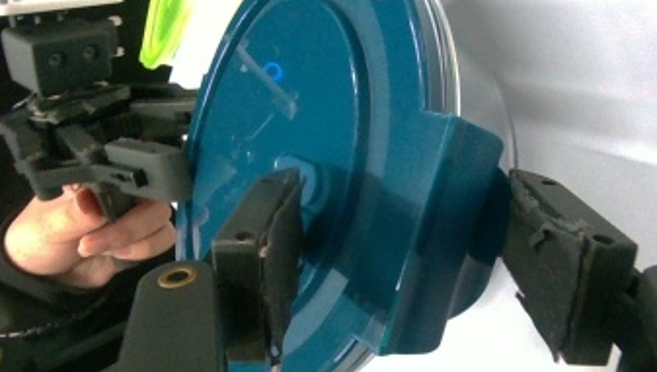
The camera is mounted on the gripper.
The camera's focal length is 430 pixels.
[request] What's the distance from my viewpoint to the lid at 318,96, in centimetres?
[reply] ~9.8 centimetres
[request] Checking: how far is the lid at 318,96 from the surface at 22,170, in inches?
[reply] ~6.7 inches
